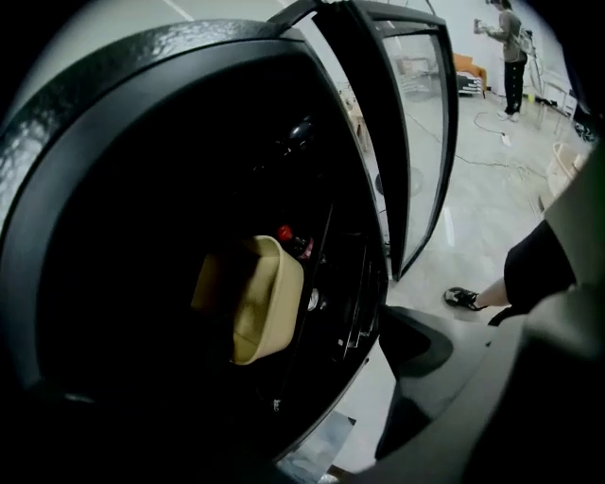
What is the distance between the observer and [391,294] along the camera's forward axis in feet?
2.270

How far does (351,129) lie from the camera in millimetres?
142

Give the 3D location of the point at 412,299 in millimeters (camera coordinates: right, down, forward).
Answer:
(586, 315, 633)

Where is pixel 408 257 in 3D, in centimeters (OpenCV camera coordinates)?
(57.6, 9.1, 68.3)

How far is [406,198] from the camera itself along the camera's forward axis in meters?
0.222

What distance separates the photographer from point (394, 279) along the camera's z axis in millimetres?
702

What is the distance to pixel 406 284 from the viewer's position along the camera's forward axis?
26.80 inches

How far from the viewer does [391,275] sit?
71.2 centimetres

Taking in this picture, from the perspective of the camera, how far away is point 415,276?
67.2cm

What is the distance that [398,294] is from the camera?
67.6cm

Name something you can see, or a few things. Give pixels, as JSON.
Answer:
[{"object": "tan plastic container", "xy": [251, 301]}]
